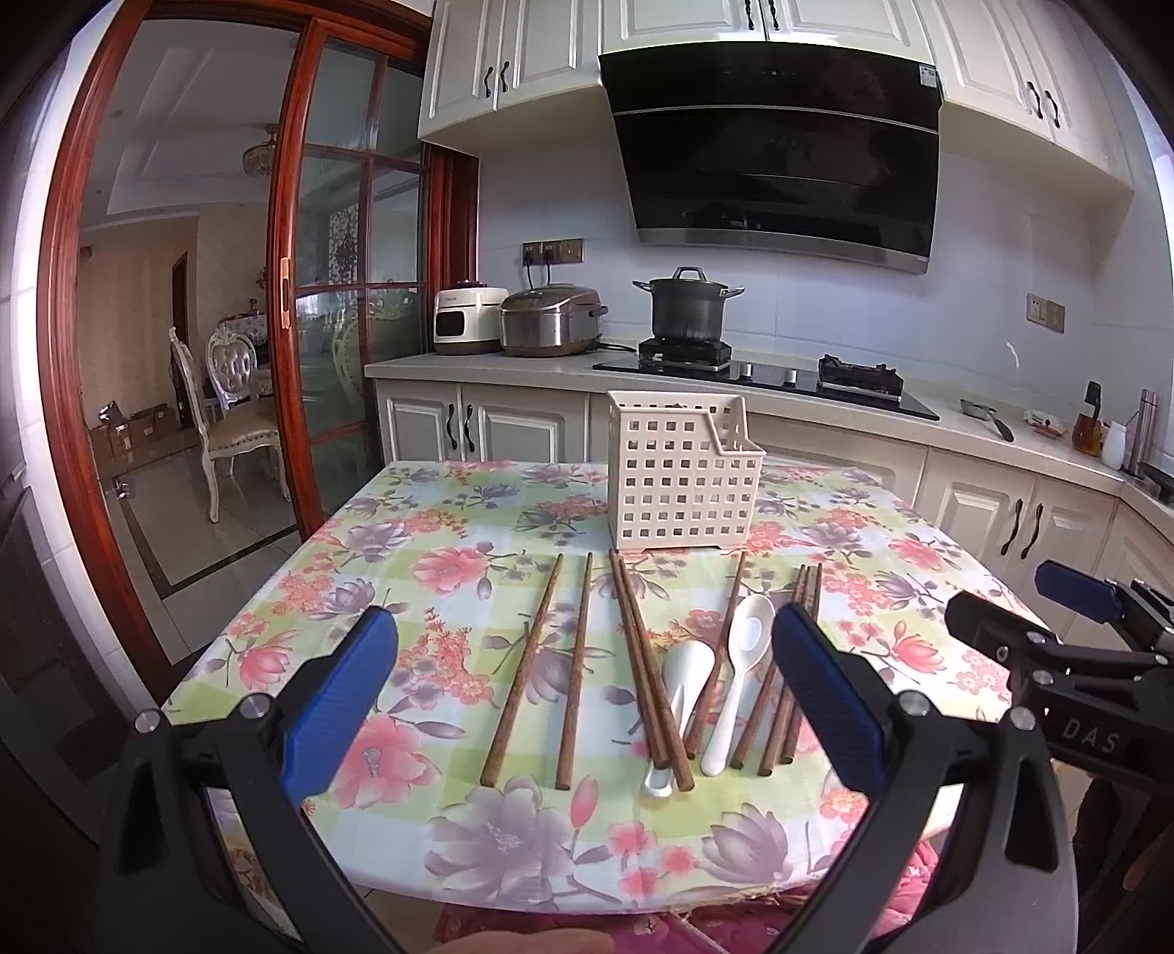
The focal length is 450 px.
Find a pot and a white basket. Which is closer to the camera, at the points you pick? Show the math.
Pot: pixel (687, 306), depth ≈ 104.7 cm
White basket: pixel (682, 459), depth ≈ 41.4 cm
Depths: 41.4 < 104.7
Closer: white basket
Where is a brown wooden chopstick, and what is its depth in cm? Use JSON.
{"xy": [495, 756], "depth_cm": 22.3}
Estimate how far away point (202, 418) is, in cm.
180.8
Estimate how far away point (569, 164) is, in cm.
136.9
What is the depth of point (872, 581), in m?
0.39
